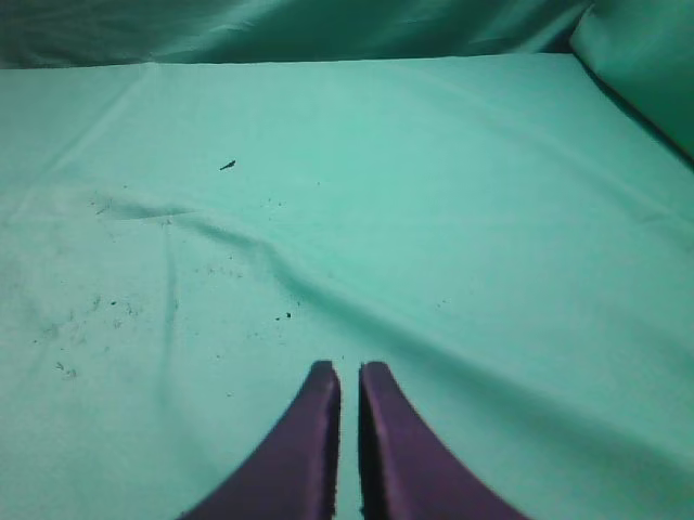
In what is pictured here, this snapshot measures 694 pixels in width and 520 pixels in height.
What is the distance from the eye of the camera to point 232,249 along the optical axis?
0.364 meters

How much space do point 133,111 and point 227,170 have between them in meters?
0.188

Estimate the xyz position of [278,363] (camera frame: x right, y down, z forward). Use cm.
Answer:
(-3.8, 6.6, 28.4)

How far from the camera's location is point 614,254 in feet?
1.064

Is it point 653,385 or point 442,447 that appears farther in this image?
point 653,385

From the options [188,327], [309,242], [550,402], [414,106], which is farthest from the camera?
[414,106]

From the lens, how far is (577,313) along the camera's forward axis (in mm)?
290

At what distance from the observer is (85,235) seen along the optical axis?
0.390 metres

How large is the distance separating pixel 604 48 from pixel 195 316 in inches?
18.05

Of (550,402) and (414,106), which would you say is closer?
(550,402)

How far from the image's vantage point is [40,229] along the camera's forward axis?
40.1cm

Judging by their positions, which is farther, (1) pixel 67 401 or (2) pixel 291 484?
(1) pixel 67 401

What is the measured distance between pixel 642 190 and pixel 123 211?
0.381 metres

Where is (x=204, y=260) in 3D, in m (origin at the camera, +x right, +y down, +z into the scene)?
(-0.097, 0.014, 0.357)

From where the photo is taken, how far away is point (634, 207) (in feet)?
1.178

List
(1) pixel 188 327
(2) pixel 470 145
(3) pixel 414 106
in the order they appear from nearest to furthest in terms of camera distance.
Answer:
(1) pixel 188 327
(2) pixel 470 145
(3) pixel 414 106

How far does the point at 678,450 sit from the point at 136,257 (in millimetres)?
326

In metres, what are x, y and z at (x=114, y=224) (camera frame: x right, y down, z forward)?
(-0.175, -0.012, 0.399)

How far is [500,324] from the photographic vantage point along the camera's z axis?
29.0 cm

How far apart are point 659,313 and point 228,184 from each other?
31.4 cm

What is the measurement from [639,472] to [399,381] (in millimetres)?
108

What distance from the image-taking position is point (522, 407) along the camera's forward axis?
0.816 feet

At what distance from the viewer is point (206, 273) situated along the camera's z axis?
0.347m
